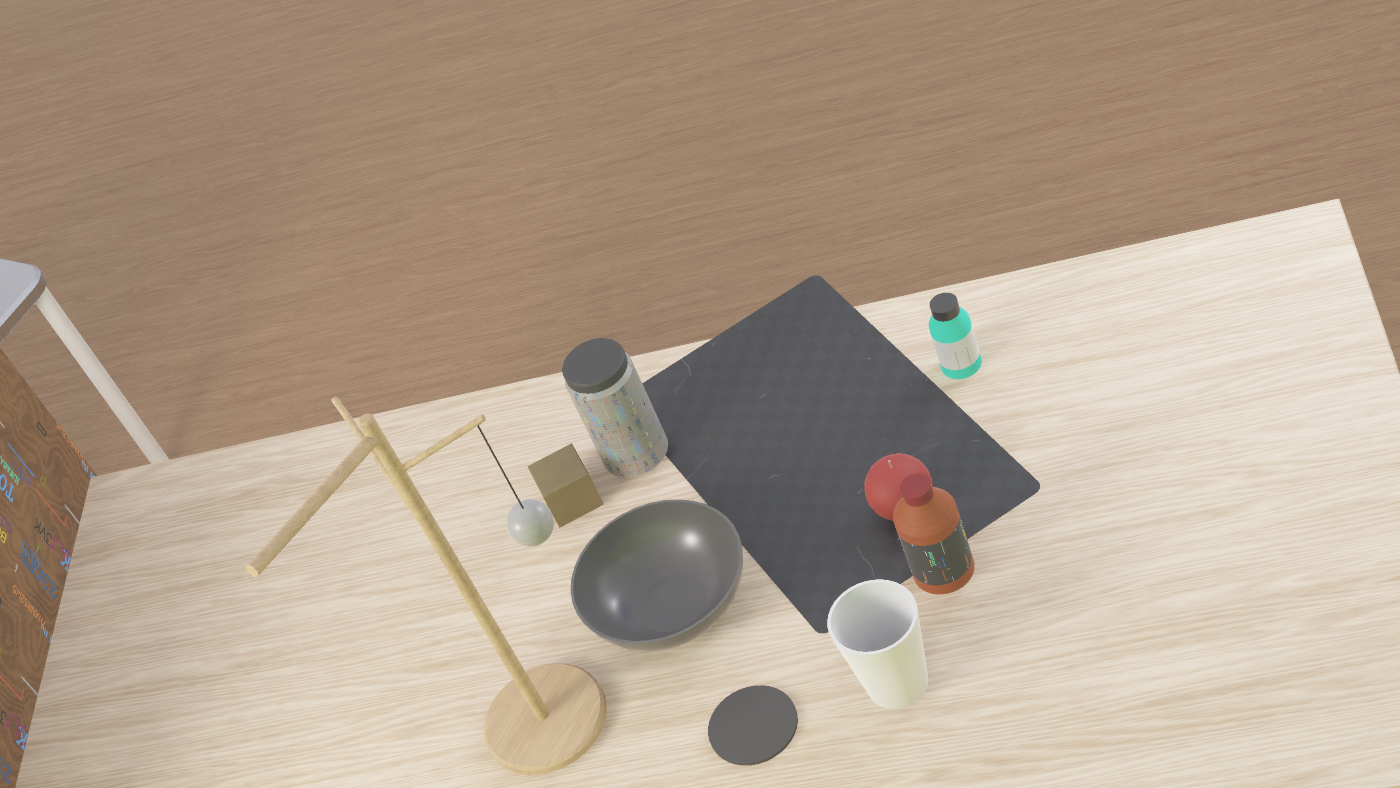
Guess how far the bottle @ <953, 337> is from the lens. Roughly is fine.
7 ft
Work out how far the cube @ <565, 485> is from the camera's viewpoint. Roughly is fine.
7 ft
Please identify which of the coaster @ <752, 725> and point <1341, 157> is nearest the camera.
the coaster @ <752, 725>
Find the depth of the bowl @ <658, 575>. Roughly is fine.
7 ft
